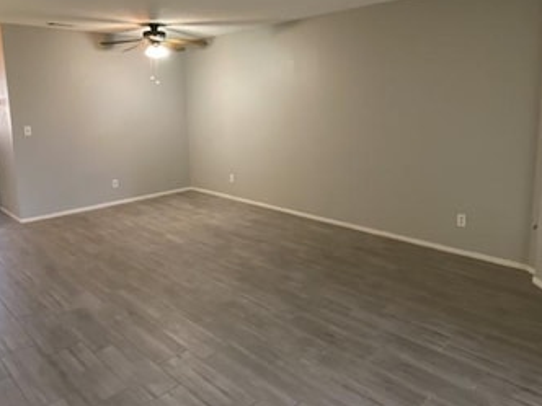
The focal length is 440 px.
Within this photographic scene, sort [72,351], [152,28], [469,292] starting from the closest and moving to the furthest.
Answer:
1. [72,351]
2. [469,292]
3. [152,28]

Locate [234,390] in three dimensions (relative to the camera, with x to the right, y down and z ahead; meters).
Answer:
(-0.21, 1.01, 2.48)

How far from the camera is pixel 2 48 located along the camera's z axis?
510 centimetres

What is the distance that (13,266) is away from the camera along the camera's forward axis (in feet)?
13.7

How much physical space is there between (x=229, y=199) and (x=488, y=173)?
149 inches

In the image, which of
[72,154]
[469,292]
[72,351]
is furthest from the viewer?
[72,154]

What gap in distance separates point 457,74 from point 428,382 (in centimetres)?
281

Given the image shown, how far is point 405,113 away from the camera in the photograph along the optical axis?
450cm

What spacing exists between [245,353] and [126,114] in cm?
471

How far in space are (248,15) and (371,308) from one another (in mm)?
3374

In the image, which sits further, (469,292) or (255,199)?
(255,199)

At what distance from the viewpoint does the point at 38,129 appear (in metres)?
5.55

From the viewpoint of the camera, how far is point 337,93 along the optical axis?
5064mm

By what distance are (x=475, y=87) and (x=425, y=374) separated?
2.64m

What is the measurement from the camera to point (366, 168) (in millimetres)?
4974

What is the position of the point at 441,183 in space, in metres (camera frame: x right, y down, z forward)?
(1.68, -0.22, 4.39)

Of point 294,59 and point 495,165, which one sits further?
point 294,59

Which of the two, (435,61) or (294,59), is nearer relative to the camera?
(435,61)

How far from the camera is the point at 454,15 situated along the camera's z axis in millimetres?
3960

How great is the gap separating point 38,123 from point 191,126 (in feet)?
7.90

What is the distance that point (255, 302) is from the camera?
3475mm

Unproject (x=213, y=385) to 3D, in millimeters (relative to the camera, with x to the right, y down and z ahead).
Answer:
(-329, 1002, 2522)

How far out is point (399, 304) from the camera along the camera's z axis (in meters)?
3.45
